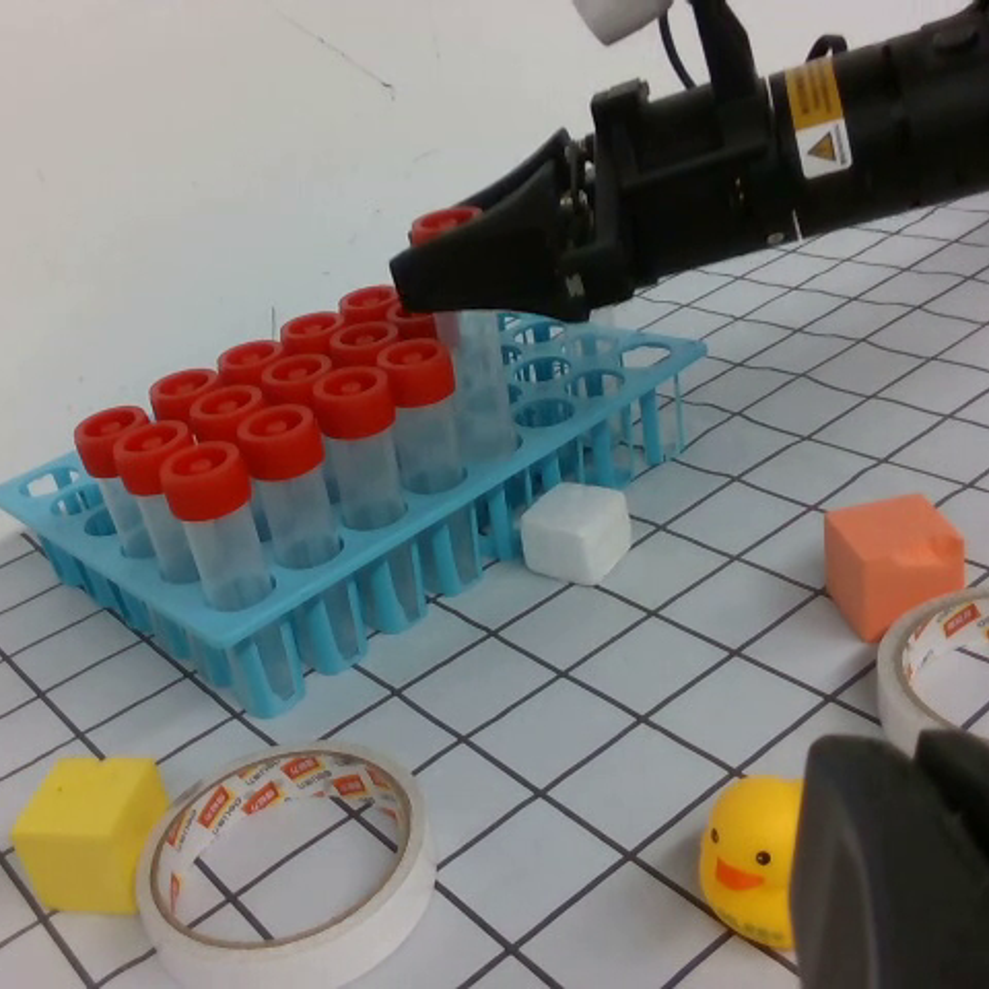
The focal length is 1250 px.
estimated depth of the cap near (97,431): 471 millimetres.
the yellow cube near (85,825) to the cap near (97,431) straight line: 157 millimetres.
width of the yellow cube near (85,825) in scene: 39 millimetres.
